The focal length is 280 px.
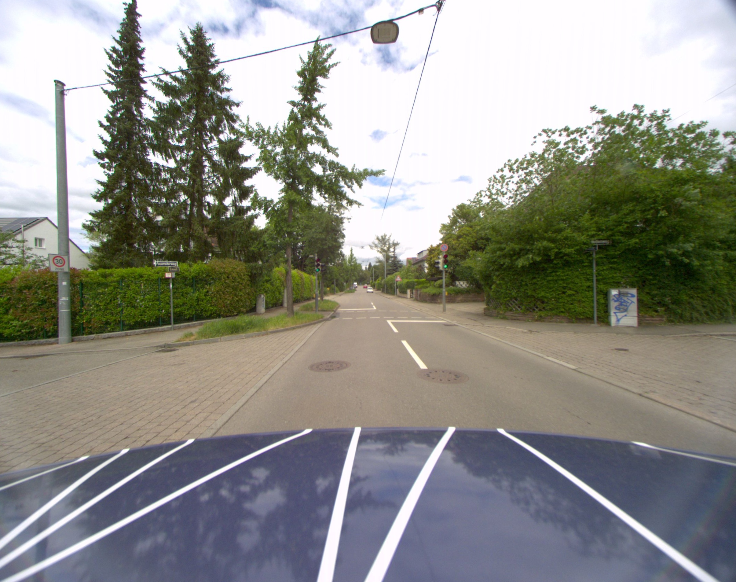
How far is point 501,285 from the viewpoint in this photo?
1160 cm

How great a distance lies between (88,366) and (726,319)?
58.2 feet

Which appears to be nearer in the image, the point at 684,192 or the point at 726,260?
the point at 684,192

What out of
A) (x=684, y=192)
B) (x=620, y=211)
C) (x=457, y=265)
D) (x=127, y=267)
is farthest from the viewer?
(x=457, y=265)

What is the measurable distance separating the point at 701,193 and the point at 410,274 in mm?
38706

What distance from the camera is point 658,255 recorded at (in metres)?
8.30

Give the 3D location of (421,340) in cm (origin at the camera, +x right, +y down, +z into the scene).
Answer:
(158, 151, 847)

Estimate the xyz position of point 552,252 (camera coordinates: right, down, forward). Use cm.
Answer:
(642, -135, 994)

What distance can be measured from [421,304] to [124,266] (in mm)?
19613

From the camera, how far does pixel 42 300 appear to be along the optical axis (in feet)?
30.8

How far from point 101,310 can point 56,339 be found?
2.01 meters

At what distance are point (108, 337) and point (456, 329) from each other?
42.5 ft

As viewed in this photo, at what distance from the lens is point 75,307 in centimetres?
957

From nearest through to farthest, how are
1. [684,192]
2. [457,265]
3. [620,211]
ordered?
[684,192]
[620,211]
[457,265]

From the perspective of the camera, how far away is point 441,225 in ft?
83.8

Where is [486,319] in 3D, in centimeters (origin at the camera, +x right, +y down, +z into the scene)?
(533, 128, 1285)

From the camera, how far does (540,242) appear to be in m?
10.2

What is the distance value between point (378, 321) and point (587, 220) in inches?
336

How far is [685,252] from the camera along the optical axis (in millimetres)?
7734

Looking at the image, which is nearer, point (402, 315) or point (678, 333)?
point (678, 333)

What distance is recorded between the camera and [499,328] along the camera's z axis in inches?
409

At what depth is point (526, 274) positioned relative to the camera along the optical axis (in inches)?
419

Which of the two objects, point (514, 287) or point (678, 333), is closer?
point (678, 333)
